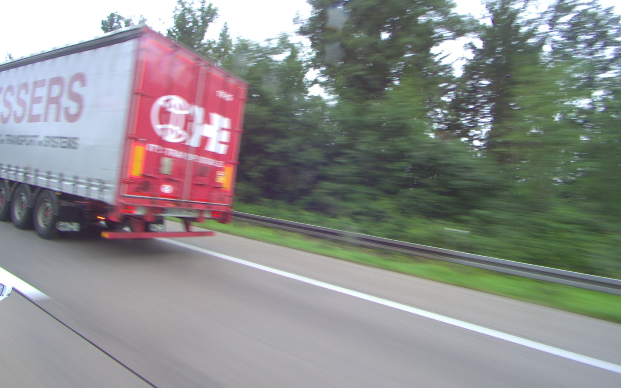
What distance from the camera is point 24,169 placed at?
23.6 ft

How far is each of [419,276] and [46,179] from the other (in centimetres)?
867

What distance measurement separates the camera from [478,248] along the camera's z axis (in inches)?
456

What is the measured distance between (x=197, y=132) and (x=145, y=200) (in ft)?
4.61

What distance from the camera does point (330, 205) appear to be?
16.1 m

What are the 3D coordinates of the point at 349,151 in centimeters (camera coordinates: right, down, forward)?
(191, -251, 1633)

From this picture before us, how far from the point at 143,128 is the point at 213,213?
1.96 meters

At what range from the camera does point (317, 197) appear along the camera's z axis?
15.9 meters

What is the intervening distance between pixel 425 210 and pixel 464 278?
6298 millimetres

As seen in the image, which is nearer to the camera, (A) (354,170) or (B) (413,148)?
(B) (413,148)

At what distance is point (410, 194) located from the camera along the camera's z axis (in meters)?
14.0

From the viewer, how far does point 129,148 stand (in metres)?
4.85

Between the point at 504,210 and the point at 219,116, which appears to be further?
the point at 504,210

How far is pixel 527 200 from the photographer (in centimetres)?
1361

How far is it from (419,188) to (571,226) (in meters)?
5.75

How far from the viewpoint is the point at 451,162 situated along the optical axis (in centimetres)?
1399

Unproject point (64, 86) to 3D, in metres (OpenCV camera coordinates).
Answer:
(-5.04, -2.28, 6.52)

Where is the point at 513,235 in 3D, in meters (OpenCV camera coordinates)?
(6.93, 1.09, 10.96)

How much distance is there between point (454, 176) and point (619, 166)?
6.22 meters

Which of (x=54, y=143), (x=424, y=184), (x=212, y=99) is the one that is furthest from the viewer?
(x=424, y=184)

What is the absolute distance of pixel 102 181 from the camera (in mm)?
5460

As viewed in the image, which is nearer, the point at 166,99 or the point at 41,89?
the point at 166,99

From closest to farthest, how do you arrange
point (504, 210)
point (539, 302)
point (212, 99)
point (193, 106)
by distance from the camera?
point (193, 106) < point (212, 99) < point (539, 302) < point (504, 210)
